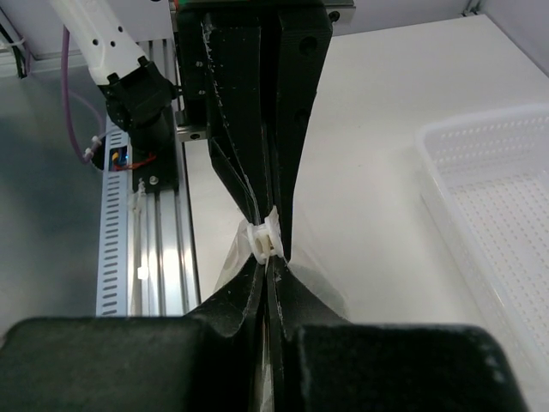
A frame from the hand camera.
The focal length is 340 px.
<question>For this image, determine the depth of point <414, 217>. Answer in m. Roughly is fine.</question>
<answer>0.49</answer>
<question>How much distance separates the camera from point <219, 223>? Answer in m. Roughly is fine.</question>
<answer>0.49</answer>
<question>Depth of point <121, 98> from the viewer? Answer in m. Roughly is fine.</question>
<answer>0.43</answer>
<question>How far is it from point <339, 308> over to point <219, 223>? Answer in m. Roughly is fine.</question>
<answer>0.20</answer>
